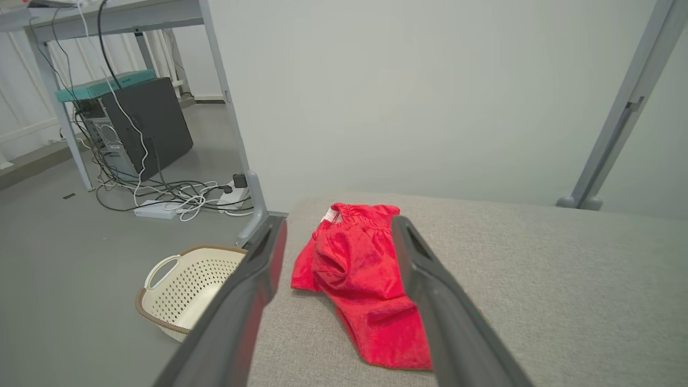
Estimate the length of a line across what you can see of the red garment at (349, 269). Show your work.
Physical size ≈ 19.1 cm
Endpoints: (336, 204), (370, 362)
Size in pixels = √((370 - 336)² + (362 - 204)²) = 162 px
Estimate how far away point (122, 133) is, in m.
1.287
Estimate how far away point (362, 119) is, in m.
0.728
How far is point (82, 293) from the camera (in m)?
0.823
